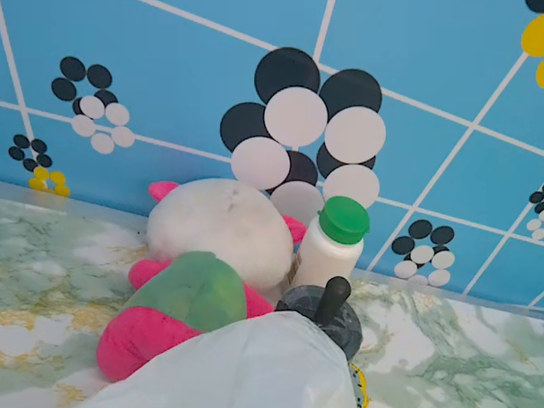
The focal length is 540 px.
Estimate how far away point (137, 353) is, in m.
0.39
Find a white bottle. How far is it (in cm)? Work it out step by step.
Position in the image: (330, 248)
Edge pixels: (304, 236), (360, 255)
Size in the image = √((360 − 304)² + (255 − 236)²) = 59 px
Actual size ≈ 4.8 cm
Distance = focal length × actual size ÷ size in the image = 540 × 4.8 ÷ 59 = 43.9 cm
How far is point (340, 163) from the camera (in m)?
0.52
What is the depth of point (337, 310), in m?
0.35
